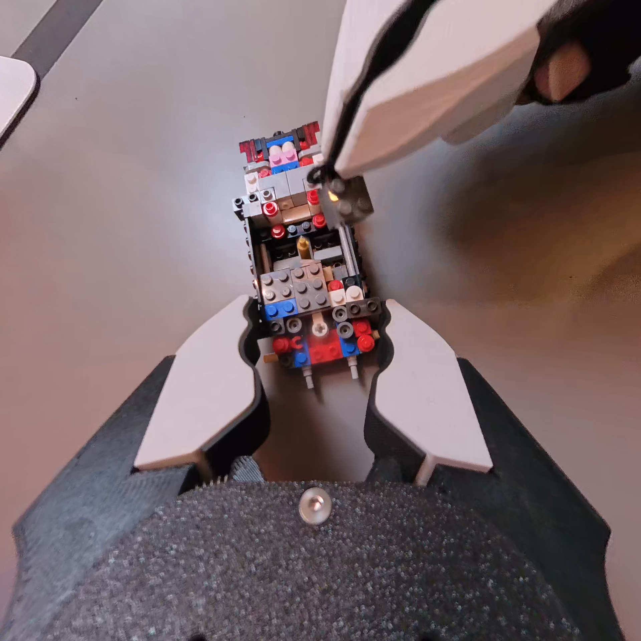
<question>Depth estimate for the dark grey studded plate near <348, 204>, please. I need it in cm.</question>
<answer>10.0 centimeters</answer>
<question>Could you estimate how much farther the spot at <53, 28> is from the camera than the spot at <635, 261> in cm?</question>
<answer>9.7 centimeters</answer>
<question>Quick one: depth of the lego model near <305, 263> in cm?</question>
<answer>13.6 centimeters</answer>
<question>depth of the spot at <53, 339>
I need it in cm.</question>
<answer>16.7 centimeters</answer>
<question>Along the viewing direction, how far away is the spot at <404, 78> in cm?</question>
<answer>7.3 centimeters</answer>
